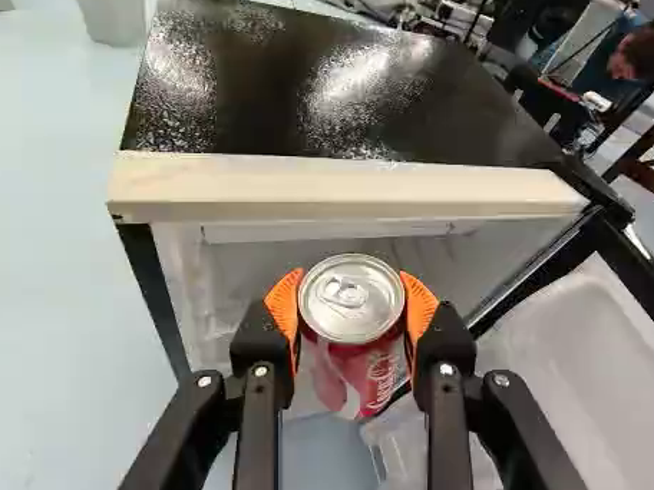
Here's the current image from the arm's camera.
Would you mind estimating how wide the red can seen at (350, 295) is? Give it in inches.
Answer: 1.8 inches
